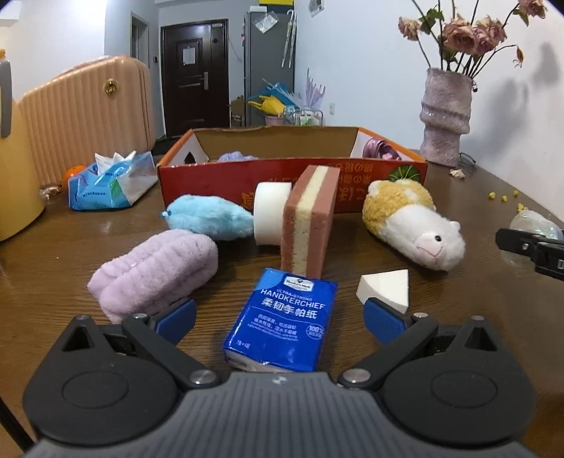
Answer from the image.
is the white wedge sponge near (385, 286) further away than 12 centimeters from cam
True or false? True
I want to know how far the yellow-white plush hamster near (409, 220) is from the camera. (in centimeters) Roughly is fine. Roughly 22 centimeters
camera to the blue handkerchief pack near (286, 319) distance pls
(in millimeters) Roughly 154 millimeters
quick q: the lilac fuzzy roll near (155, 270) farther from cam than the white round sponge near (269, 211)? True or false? False
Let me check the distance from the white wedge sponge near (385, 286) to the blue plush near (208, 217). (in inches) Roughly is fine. Roughly 6 inches
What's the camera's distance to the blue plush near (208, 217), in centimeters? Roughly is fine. Roughly 21 centimeters
